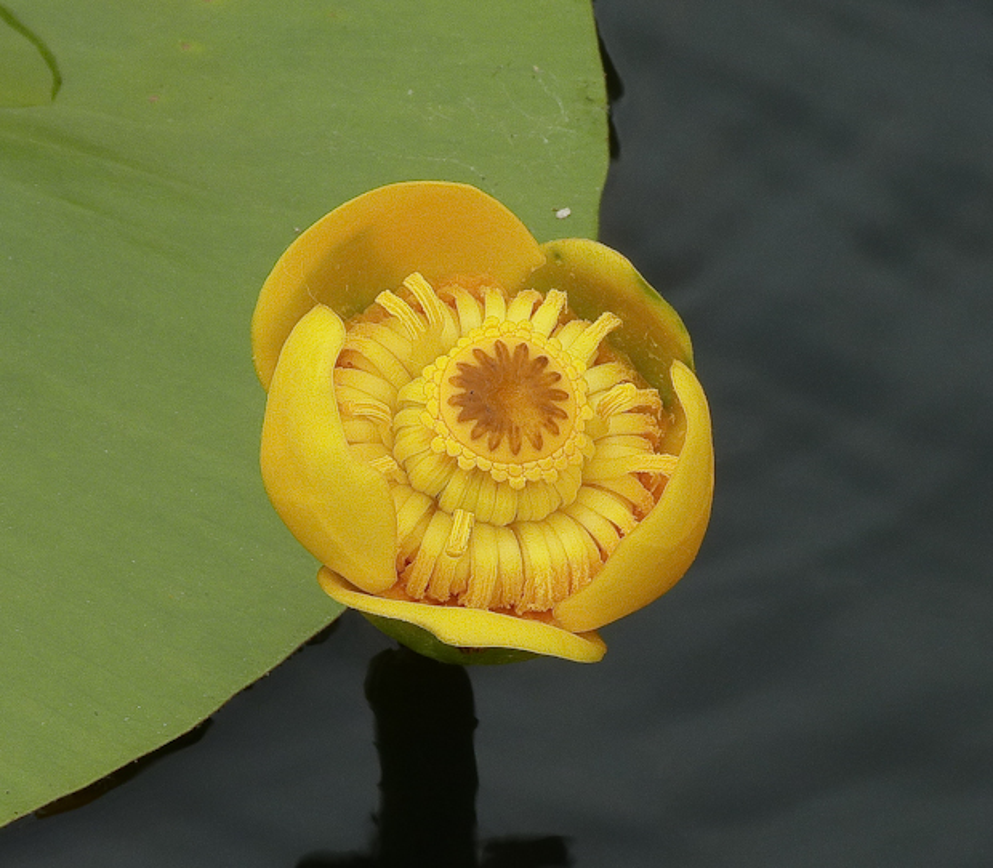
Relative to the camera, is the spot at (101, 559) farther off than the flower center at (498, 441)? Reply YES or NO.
YES

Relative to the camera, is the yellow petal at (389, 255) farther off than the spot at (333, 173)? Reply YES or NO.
NO

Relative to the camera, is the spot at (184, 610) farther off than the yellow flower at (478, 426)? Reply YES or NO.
YES

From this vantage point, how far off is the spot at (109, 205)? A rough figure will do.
About 20cm

